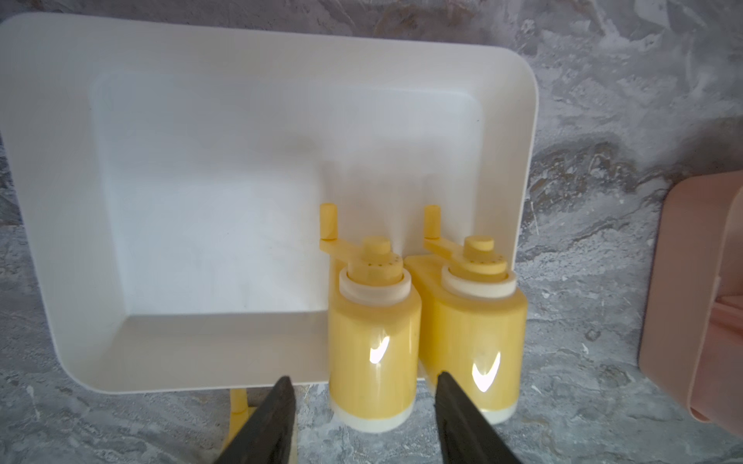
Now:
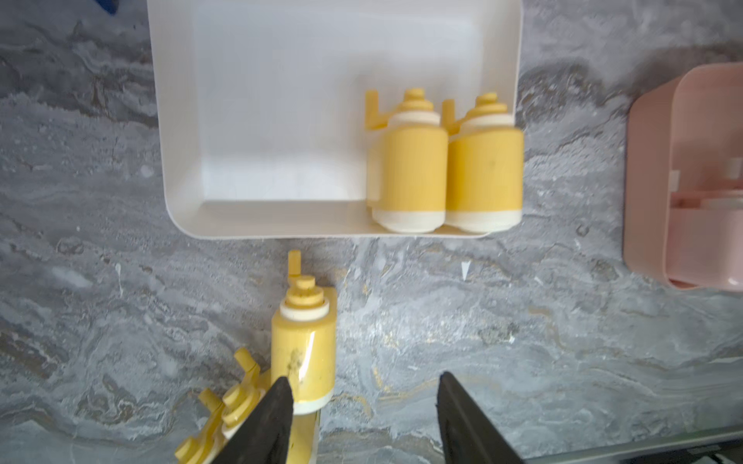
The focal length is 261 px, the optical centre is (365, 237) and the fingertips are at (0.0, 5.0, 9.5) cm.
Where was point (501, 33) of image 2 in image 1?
[509, 117]
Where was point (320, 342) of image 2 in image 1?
out of view
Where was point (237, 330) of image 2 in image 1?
[181, 450]
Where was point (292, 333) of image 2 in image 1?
out of view
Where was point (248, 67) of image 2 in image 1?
[169, 155]
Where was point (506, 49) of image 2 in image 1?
[514, 138]
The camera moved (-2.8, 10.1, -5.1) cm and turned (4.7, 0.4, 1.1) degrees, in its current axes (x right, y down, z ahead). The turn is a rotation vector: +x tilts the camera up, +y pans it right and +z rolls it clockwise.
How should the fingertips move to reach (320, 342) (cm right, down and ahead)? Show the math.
Match in image 1: out of view, so can't triangulate
Depth ≈ 17.5 cm
Right of the camera ≈ -3.0 cm
Down from the camera ≈ 6.6 cm
Offset = (right, down, depth) - fingertips = (-3.0, 6.6, 17.5) - (0.0, 5.0, 9.5) = (-3.0, 1.6, 8.0) cm
If I closed now, would that point be between the fingertips? no
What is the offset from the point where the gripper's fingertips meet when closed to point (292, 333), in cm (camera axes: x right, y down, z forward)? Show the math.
Match in image 1: out of view, so can't triangulate
Depth ≈ 17.1 cm
Right of the camera ≈ -4.8 cm
Down from the camera ≈ 5.9 cm
Offset = (right, down, depth) - fingertips = (-4.8, 5.9, 17.1) - (0.0, 5.0, 9.5) = (-4.8, 0.9, 7.6) cm
If I closed now, would that point be between the fingertips? no
